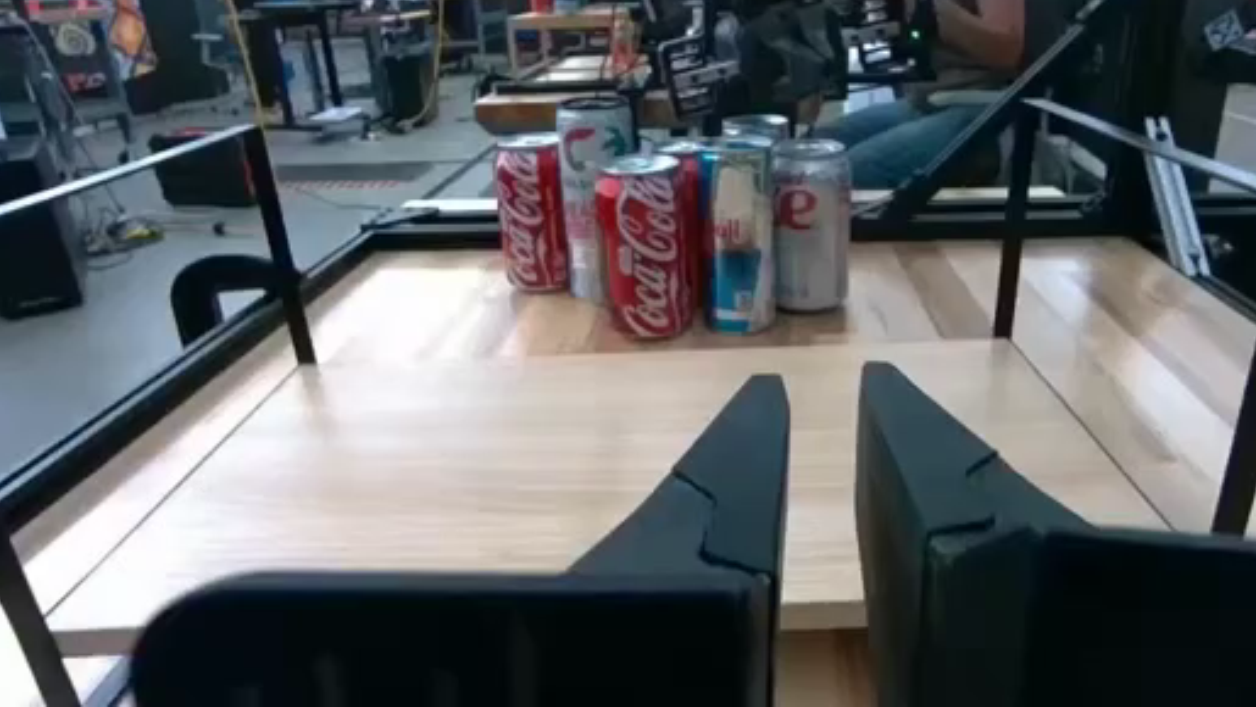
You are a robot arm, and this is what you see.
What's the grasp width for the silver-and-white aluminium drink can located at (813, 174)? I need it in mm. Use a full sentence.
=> Width-wise, the silver-and-white aluminium drink can located at (813, 174) comes in at 56 mm.
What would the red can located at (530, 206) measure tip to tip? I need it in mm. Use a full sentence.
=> Measured end to end, the red can located at (530, 206) is approximately 128 mm.
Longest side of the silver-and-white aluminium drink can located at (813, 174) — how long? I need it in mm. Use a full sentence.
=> Lengthwise, the silver-and-white aluminium drink can located at (813, 174) comes in at around 128 mm.
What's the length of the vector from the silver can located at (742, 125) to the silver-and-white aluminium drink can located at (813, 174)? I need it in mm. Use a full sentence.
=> The direct distance between the silver can located at (742, 125) and the silver-and-white aluminium drink can located at (813, 174) works out to 77 mm.
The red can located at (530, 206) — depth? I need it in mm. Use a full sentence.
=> Looking through the camera, the red can located at (530, 206) is about 632 mm away.
